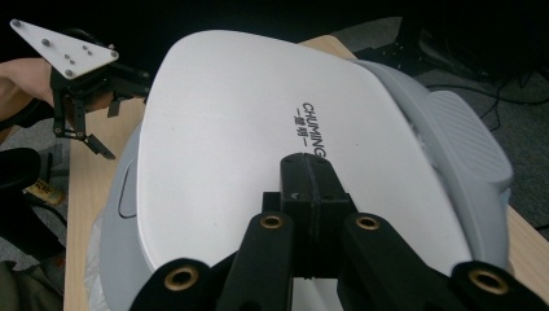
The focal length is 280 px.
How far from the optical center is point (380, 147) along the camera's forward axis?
16.1 centimetres

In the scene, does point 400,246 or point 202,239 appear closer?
point 400,246

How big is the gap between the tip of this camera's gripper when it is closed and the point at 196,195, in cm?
4.0

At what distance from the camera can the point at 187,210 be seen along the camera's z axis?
0.100m

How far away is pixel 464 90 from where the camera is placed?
58.46 inches

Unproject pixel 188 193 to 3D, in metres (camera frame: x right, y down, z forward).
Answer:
(-0.032, 0.015, 0.106)

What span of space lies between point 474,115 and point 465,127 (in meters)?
0.012

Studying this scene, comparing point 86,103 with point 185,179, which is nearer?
point 185,179

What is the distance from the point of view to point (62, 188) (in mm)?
1296

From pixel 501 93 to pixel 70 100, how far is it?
182.7cm

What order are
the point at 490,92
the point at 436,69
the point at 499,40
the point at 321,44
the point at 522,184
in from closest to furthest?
the point at 321,44, the point at 522,184, the point at 499,40, the point at 490,92, the point at 436,69

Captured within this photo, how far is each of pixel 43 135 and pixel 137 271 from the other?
1828 millimetres

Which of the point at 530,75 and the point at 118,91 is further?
the point at 530,75

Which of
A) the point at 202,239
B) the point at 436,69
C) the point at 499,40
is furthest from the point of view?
the point at 436,69

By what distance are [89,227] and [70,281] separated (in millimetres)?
77

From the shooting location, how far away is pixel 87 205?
1.469 ft

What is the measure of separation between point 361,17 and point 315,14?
0.324m

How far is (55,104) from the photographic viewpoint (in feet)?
1.101

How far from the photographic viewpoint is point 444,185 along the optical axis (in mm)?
145

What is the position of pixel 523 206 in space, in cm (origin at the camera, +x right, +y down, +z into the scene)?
(98.6, 20.3, 110.3)

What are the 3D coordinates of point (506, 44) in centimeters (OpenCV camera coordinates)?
(106.2, -50.4, 127.4)

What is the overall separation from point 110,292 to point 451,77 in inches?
72.20

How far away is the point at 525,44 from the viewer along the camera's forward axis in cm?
123.4

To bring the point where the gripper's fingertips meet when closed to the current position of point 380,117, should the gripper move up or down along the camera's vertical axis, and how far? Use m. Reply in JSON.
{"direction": "up", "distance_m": 0.030}

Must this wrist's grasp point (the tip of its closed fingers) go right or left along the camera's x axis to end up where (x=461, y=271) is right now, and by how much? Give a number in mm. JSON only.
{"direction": "right", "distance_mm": 28}

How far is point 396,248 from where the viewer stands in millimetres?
61

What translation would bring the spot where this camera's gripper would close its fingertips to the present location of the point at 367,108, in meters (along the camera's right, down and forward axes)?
(0.050, -0.037, 0.067)
